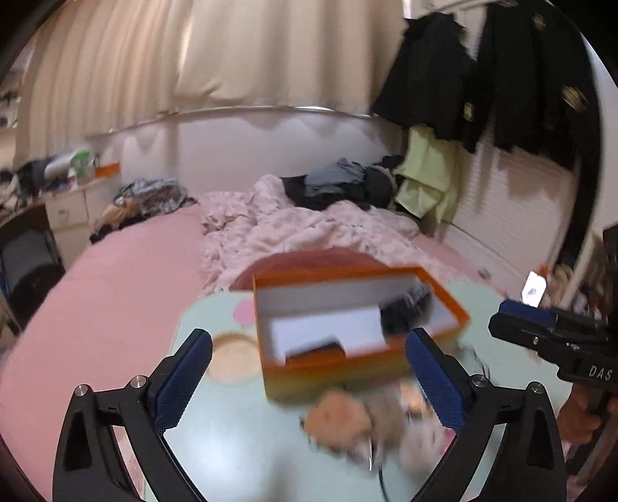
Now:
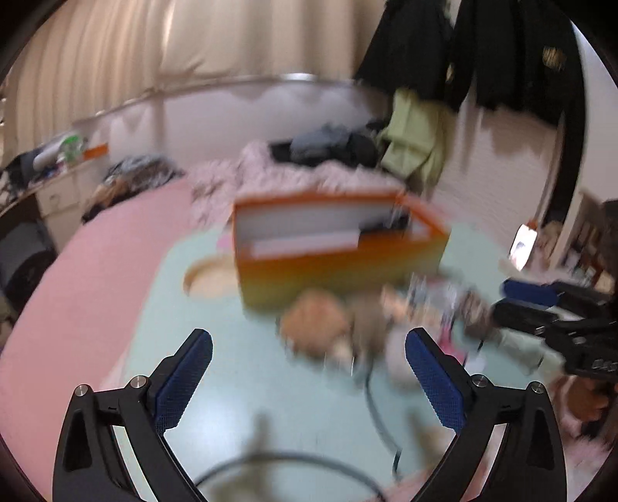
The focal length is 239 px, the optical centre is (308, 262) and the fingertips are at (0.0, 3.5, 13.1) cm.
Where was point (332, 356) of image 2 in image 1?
[351, 451]
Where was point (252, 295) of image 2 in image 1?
[276, 391]
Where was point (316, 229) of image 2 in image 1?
[335, 305]
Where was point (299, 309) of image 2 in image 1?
[322, 410]
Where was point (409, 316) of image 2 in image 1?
[423, 408]
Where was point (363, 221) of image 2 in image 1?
[383, 300]
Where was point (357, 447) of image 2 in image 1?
out of view
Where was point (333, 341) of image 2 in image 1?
[353, 441]
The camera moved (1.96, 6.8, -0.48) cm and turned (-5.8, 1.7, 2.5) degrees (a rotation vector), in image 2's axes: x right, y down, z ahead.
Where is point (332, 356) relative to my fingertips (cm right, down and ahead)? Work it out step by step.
Same point in image 1: (351, 451)
Lens distortion: too large to triangulate
Estimated depth ≈ 17.2 cm
Right of the camera ≈ 1.8 cm
Down from the camera ≈ 7.2 cm
Offset = (right, down, depth) - fingertips = (1.8, 7.2, 17.2) - (0.0, 3.5, 13.1) = (1.8, 3.7, 4.1) cm
Between the fingers? no
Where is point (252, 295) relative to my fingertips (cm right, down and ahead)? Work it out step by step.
Same point in image 1: (276, 391)
Lens distortion: too large to triangulate
Estimated depth ≈ 21.0 cm
Right of the camera = (x - centre x) * depth / focal length = (252 - 308) * 21.0 / 239 = -4.9 cm
Down from the camera = (y - centre y) * depth / focal length = (295 - 262) * 21.0 / 239 = 2.9 cm
Offset = (right, down, depth) - fingertips = (-4.9, 2.9, 21.0) - (0.0, 3.5, 13.1) = (-4.9, -0.6, 7.9) cm
Between the fingers? no
